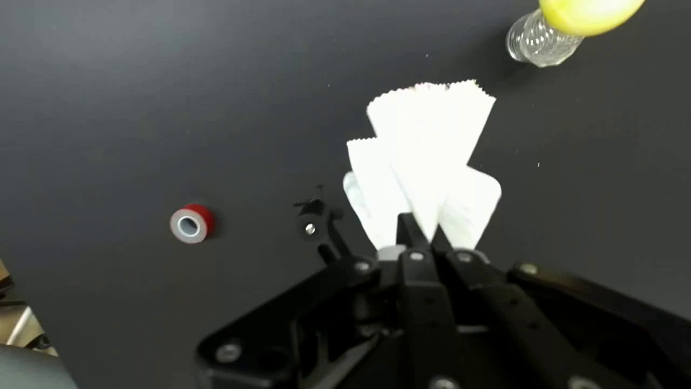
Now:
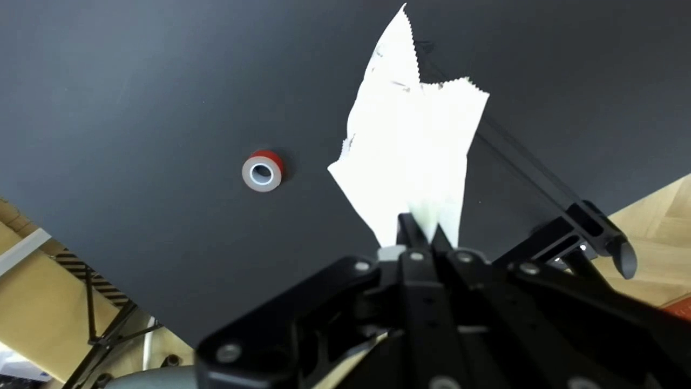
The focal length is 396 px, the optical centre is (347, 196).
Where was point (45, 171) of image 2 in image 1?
out of view
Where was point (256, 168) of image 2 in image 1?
[184, 220]
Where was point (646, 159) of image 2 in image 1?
hidden
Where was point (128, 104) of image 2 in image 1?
[94, 117]
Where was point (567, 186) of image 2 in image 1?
hidden
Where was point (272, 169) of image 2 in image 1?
[199, 223]
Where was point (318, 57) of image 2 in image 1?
[279, 151]
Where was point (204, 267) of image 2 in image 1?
[101, 284]
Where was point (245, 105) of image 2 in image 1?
[200, 162]
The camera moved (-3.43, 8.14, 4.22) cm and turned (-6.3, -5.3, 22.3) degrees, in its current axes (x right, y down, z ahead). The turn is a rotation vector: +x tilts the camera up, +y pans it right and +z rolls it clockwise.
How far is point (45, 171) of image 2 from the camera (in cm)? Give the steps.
In image 1: out of view, so can't triangulate
Depth ≈ 55.8 cm
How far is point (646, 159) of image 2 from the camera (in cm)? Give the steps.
In image 1: hidden, so can't triangulate
Depth ≈ 53.5 cm
